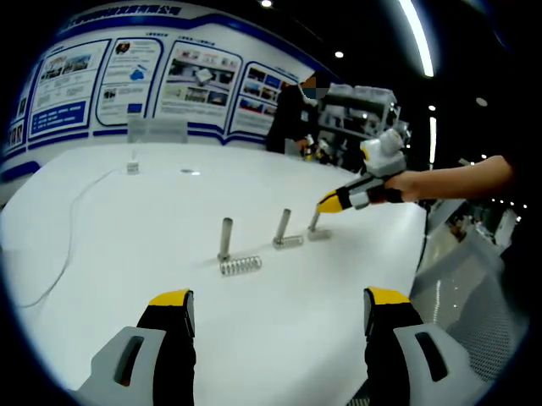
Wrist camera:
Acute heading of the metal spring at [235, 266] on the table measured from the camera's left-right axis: 31°
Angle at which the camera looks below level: 22°
